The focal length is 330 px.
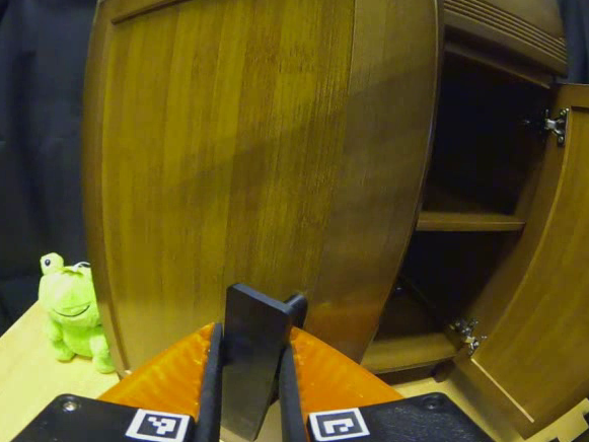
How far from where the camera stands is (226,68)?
0.103 metres

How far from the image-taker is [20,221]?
19.41 inches

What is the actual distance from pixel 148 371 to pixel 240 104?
0.360ft

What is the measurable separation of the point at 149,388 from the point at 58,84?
2.121ft

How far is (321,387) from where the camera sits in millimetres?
88

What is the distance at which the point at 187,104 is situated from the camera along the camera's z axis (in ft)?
0.370

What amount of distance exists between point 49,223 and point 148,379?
663mm

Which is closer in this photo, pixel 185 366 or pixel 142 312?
pixel 185 366

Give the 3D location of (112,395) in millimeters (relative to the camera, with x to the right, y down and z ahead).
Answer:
(-49, 60, 70)

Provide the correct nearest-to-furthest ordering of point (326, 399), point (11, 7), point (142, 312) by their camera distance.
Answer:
point (326, 399)
point (142, 312)
point (11, 7)

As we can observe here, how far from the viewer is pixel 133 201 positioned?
0.137 metres

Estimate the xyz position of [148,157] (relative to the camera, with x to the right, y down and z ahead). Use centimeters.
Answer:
(-6.2, -3.0, 12.6)

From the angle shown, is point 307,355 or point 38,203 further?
point 38,203

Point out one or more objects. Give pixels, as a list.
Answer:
- shelf [470, 220]
- wooden shoe cabinet [493, 6]
- light wooden floor [6, 391]
- green frog plush [72, 309]

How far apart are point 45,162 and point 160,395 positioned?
2.107 feet

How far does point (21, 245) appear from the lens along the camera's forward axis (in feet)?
1.677

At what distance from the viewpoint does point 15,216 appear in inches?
18.91

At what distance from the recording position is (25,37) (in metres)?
0.337
